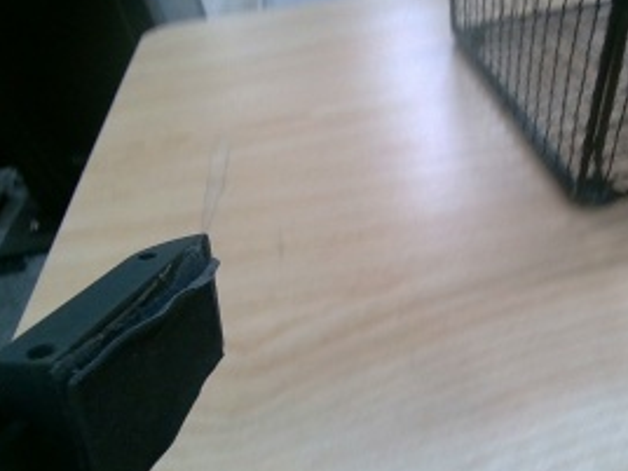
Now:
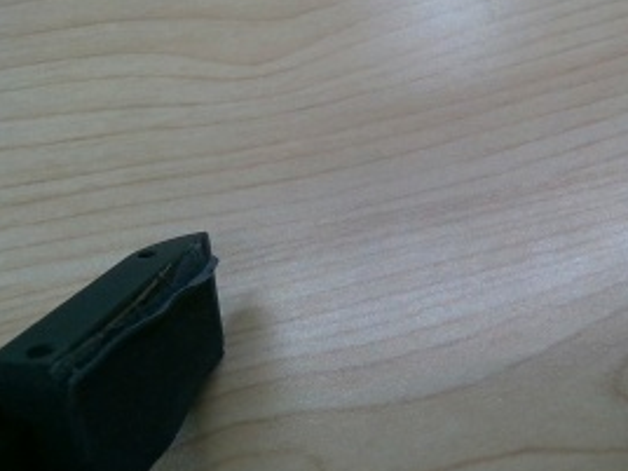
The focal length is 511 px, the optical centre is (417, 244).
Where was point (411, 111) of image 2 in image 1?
[344, 452]
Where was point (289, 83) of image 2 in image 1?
[255, 428]
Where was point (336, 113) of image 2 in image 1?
[287, 456]
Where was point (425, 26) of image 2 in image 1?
[361, 374]
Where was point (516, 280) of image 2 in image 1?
out of view
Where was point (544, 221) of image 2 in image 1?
out of view
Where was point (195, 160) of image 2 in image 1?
out of view
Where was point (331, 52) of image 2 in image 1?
[289, 400]
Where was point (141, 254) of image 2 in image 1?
on the gripper
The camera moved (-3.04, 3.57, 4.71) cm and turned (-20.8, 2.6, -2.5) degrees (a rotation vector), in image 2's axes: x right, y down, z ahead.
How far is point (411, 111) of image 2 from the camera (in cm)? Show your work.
Same point in image 1: (344, 452)
Lens distortion: small
Corrected for the turn = (344, 452) rotated by (20.8, -2.6, 2.5) degrees = (322, 253)
Disparity in y = 253 - 111 = 142 px
Pixels from centre = 253 - 244 = 9 px
Depth = (focal length * move down - pixels from centre * move ahead) / disparity = (511 * 3.57 - 9 * 4.71) / 142 = (1824.27 - 42.39) / 142 = 1781.88 / 142 = 12.5 cm
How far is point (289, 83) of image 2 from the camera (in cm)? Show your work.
Same point in image 1: (255, 428)
Lens distortion: small
Corrected for the turn = (255, 428) rotated by (20.8, -2.6, 2.5) degrees = (235, 229)
Disparity in y = 229 - 83 = 146 px
Pixels from centre = 229 - 244 = -15 px
Depth = (focal length * move down - pixels from centre * move ahead) / disparity = (511 * 3.57 - (-15) * 4.71) / 146 = (1824.27 - (-70.65)) / 146 = 1894.92 / 146 = 13.0 cm
